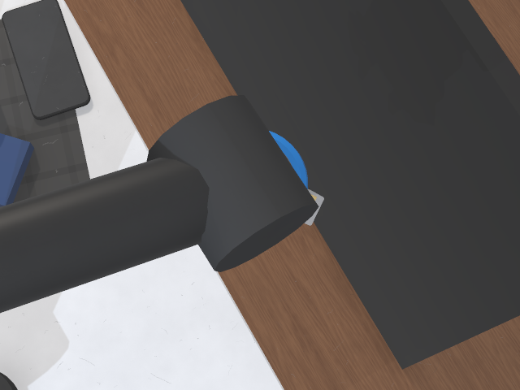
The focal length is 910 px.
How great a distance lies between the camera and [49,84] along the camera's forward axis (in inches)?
43.72

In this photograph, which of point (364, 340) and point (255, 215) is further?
point (364, 340)

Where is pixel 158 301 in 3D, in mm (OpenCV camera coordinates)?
(-118, 124, 1052)

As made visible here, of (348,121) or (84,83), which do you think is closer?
(84,83)

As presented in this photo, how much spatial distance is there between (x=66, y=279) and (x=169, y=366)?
0.552 m

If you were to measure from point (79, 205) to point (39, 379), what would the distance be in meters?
0.583

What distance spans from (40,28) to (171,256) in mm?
333

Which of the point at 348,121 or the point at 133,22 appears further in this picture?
the point at 133,22

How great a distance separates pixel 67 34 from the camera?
3.701ft

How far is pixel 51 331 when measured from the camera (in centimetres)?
104.1

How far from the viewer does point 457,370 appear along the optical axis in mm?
1695

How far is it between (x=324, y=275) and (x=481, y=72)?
3.326ft

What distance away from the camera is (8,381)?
1001 mm

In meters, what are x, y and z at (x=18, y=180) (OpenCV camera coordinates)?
(-0.286, -0.017, 1.074)

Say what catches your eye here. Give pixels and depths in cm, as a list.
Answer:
- phone [45, 58]: 111.9 cm

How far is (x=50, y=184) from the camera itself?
1.086 m

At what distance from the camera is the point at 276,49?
1.355 metres

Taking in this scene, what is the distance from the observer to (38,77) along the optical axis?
1.112 m
